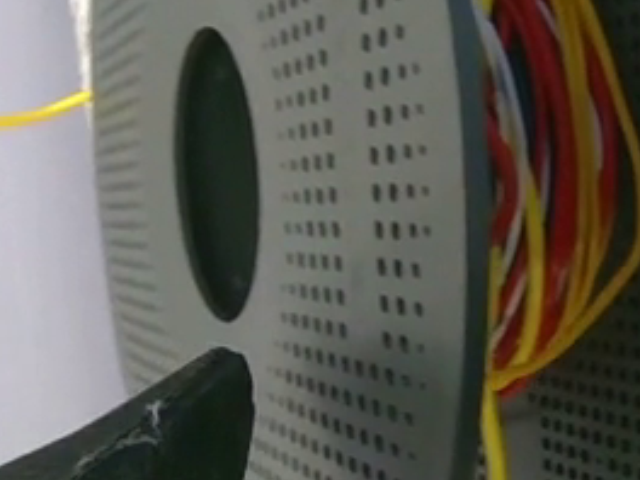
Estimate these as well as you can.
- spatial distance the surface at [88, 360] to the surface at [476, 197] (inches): 22
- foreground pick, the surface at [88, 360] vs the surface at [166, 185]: surface at [166, 185]
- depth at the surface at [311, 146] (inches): 6
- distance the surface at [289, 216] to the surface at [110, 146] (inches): 5
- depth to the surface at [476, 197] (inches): 4
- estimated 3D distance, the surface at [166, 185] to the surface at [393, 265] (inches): 4
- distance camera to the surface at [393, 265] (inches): 5
